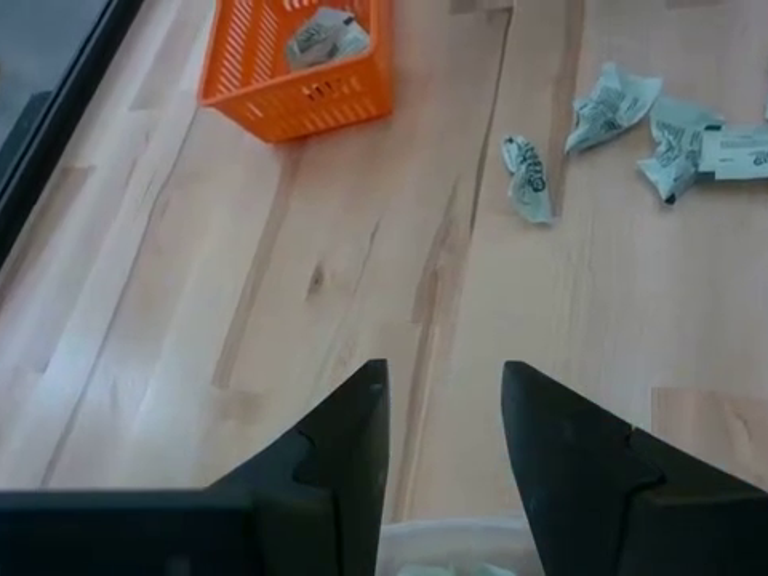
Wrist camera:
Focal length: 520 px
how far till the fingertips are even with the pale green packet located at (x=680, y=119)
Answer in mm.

~170 mm

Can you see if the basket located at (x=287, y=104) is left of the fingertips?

Yes

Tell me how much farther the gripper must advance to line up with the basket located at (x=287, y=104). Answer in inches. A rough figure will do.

~9 in

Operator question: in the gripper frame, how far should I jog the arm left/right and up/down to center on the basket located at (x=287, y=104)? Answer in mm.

77 mm left; 56 mm up

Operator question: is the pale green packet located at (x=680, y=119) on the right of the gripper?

Yes

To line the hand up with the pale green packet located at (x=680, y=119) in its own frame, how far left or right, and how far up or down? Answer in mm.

127 mm right; 49 mm up

